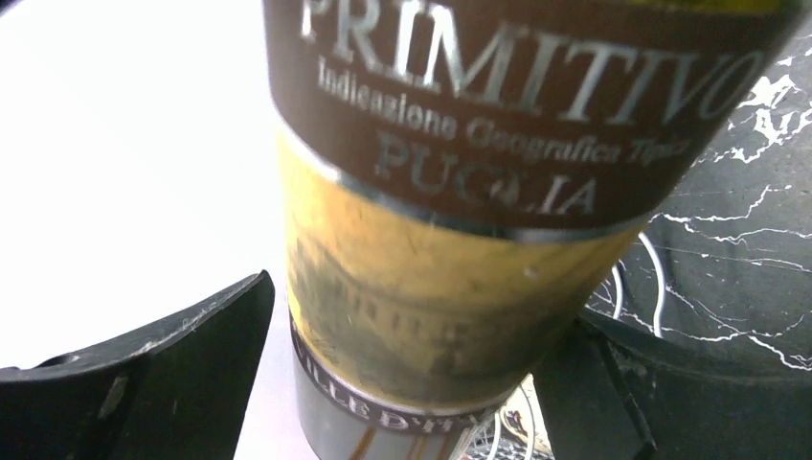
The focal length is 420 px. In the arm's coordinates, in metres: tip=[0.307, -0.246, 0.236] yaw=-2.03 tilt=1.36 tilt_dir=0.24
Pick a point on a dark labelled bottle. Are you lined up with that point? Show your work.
Dark labelled bottle: at (494, 128)
Spot straight below the gripper: (785, 264)
Offset right in the picture ≈ 0.101 m (as if seen from straight overhead; perspective puts the point's pixel left of the landing spot)
Offset up in the picture ≈ 0.033 m
Picture right, in the arm's axes = (cos(yaw), sin(yaw)) = (cos(-2.03), sin(-2.03)) = (-0.443, -0.896)
Picture up, in the arm's axes = (-sin(yaw), cos(yaw)) = (0.896, -0.443)
Move = offset right · picture right + offset up · picture up = 0.101 · (-0.443, -0.896) + 0.033 · (0.896, -0.443) = (-0.015, -0.105) m
Target = tip + move = (0.307, -0.246) + (-0.015, -0.105) = (0.292, -0.351) m
Length of the move = √((-0.015)² + (-0.105)²) = 0.106 m
Lined up (within 0.02 m)? 0.106 ≥ 0.02, so no
